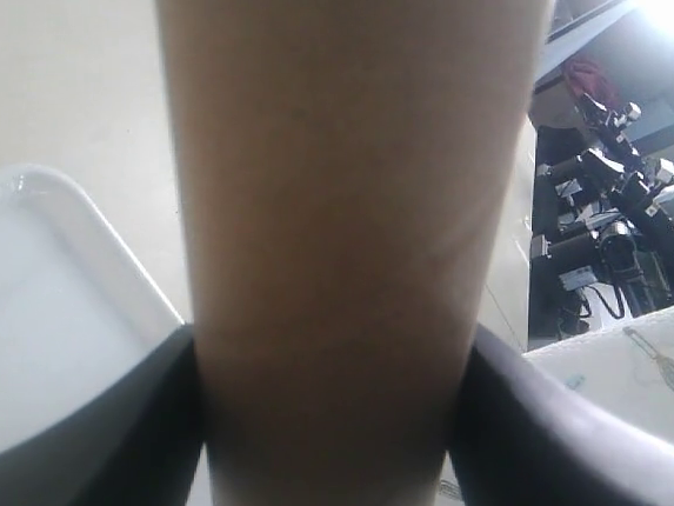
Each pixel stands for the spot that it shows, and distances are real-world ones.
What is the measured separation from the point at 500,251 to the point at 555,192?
2.699 feet

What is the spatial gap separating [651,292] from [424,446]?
49.31 inches

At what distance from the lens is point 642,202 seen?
1.101m

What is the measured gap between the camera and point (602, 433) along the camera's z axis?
0.080m

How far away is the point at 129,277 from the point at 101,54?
15.3cm

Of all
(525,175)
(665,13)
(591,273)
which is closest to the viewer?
(591,273)

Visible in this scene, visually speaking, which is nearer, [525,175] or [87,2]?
[87,2]

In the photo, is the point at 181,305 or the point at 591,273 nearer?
the point at 181,305

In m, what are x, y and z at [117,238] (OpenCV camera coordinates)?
(-0.123, -0.008, 0.323)

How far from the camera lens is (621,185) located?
3.570 feet

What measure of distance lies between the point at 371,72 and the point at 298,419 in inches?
1.82

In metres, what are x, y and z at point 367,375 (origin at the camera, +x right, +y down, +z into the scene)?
(0.005, 0.019, 0.092)

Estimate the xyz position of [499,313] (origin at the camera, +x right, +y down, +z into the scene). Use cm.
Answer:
(24.2, 9.0, 87.6)

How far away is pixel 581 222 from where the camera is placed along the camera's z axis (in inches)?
56.64

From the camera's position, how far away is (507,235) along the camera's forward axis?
1112mm

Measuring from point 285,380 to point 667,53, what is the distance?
3729mm

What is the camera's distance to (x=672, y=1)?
297.0 centimetres

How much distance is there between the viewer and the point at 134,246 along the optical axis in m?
0.332

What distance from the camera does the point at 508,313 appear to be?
916 millimetres

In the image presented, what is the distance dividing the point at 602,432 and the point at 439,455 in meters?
0.026

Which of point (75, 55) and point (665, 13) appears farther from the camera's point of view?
point (665, 13)

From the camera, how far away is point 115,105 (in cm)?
36.2

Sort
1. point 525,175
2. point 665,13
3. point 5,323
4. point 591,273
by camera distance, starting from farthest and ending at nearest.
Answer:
point 665,13
point 525,175
point 591,273
point 5,323
